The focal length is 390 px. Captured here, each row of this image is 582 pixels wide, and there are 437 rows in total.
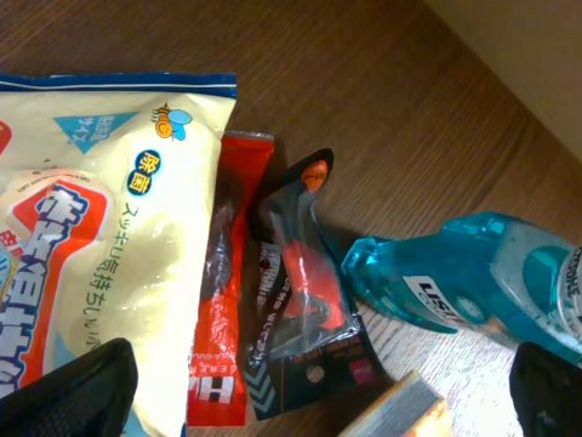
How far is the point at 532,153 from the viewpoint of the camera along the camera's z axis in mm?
289

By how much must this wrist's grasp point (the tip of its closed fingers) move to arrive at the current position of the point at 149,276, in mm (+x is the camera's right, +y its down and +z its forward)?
(-61, -12, 61)

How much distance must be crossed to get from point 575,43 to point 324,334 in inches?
9.51

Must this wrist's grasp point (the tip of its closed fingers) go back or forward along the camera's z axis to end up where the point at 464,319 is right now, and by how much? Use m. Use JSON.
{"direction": "forward", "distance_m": 0.057}

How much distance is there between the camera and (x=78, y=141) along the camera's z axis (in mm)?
171

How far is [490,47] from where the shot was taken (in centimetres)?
28.0

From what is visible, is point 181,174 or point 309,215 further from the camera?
point 309,215

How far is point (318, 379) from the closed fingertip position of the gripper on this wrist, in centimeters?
13.5

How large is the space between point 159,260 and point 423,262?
108 millimetres

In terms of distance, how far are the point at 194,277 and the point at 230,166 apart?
0.075 m

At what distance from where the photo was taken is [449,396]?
0.250 m

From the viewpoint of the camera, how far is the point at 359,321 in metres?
0.230

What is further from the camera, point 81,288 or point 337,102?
point 337,102

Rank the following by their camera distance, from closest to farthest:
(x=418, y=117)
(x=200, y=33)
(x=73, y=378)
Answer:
(x=73, y=378) → (x=200, y=33) → (x=418, y=117)

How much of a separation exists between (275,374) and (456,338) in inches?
5.02

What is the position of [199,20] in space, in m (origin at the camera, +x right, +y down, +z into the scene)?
(-0.057, -0.124, 0.249)

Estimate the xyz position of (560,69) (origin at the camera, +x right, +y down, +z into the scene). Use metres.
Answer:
(0.186, -0.103, 0.255)

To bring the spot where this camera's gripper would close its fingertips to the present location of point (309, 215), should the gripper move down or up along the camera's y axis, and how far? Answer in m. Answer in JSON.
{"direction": "up", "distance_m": 0.036}

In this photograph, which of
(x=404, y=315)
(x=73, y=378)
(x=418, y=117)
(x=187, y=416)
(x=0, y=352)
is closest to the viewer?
(x=73, y=378)

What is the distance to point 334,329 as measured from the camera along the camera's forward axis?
216 mm

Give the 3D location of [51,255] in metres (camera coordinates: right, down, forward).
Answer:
(-0.089, 0.014, 0.153)

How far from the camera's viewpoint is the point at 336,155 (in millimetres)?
255

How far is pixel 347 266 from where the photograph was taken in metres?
0.239

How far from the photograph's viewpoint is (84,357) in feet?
0.275

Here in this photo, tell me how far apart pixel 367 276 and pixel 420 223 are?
71mm

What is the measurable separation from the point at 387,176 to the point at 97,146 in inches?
6.77
